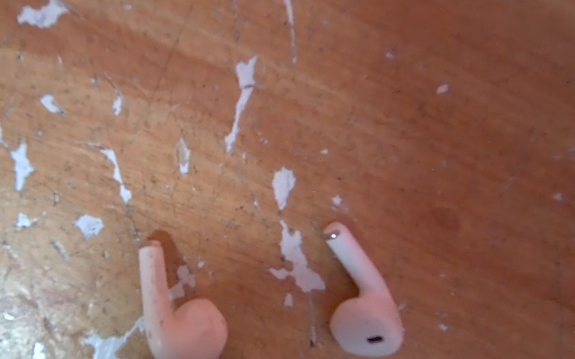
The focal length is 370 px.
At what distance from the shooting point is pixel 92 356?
0.084 m

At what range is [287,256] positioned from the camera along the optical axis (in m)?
0.101

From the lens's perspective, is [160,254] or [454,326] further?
[454,326]

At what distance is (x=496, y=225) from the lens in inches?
4.77

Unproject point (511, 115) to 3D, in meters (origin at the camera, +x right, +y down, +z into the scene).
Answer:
(0.058, -0.016, 0.122)

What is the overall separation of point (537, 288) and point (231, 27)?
0.364 feet

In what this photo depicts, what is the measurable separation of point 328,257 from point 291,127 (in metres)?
0.035

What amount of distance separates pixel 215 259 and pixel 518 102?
92 millimetres

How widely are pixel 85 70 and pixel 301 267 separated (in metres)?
0.074

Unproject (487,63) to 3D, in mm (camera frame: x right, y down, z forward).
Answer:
(51, -29, 119)

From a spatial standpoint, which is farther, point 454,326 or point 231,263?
point 454,326

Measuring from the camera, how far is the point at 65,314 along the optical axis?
8.2 cm

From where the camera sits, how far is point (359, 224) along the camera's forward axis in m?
0.108

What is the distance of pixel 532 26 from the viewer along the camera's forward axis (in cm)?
12.3

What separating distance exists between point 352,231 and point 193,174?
46 mm

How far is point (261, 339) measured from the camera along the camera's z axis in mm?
99

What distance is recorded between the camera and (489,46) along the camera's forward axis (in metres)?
0.119

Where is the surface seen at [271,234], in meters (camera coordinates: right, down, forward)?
(-0.005, 0.014, 0.100)

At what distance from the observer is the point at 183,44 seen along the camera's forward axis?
9.1 centimetres

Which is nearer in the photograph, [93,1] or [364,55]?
[93,1]
